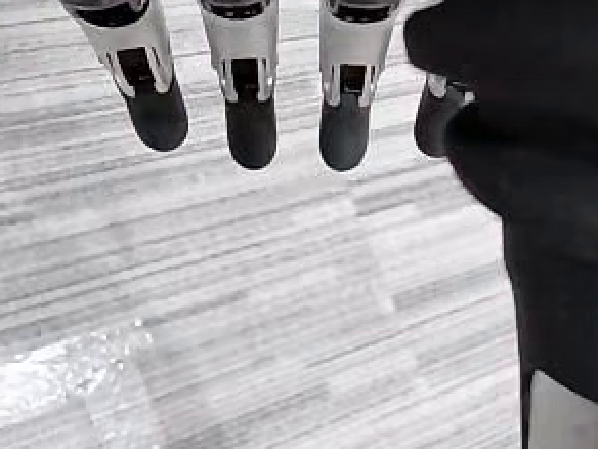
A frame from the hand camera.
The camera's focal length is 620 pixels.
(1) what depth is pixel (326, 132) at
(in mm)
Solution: 196 mm
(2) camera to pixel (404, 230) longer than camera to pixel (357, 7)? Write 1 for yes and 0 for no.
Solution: 1
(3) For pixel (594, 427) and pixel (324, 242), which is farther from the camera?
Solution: Pixel (324, 242)
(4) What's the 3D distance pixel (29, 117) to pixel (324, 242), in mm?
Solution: 289 mm
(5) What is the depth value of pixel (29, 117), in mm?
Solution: 574 mm
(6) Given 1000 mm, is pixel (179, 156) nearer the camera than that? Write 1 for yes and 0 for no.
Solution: 1
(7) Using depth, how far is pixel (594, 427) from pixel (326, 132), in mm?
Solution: 141 mm
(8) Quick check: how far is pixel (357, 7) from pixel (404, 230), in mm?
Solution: 511 mm
